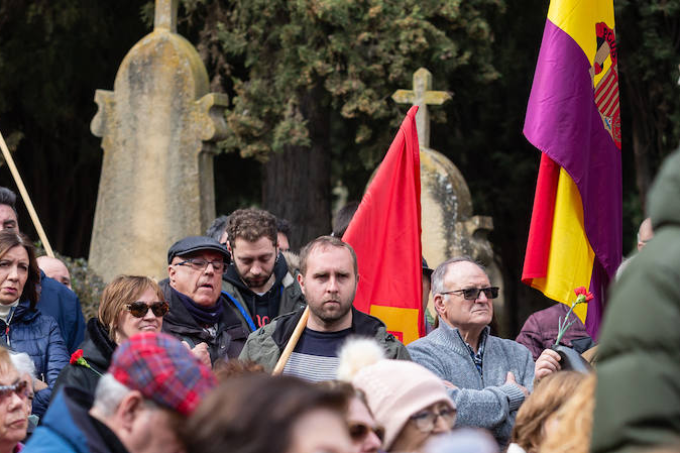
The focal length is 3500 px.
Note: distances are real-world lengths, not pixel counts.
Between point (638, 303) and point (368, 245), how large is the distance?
33.8 feet

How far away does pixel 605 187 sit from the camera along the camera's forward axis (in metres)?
15.4

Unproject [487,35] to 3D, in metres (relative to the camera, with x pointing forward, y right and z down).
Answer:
(31.96, 1.35, -1.74)

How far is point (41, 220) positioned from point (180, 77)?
16807 mm

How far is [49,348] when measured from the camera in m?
16.0

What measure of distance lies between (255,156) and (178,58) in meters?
6.63

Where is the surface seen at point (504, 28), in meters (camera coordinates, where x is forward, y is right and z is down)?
(35.55, 1.67, -2.00)

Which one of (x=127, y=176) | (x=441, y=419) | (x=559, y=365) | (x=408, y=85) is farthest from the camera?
(x=408, y=85)

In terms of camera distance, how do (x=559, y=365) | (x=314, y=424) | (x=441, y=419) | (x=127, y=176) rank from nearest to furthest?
(x=314, y=424) < (x=441, y=419) < (x=559, y=365) < (x=127, y=176)

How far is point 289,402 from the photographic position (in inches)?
278

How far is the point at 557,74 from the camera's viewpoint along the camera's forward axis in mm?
15653

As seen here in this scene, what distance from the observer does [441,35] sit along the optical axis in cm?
3083

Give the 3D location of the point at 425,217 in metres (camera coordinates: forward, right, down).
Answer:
(28.73, 0.70, -0.07)

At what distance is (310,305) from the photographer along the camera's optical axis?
15230mm

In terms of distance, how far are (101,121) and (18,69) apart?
11.9 metres

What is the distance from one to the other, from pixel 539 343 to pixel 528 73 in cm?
2051

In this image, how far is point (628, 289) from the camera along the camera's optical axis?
24.2ft

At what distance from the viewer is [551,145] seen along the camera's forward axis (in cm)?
1517

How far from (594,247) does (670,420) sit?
7994mm

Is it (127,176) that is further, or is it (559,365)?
(127,176)

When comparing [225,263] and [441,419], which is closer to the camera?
[441,419]

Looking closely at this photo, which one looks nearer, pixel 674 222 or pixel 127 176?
pixel 674 222

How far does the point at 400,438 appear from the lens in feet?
36.6
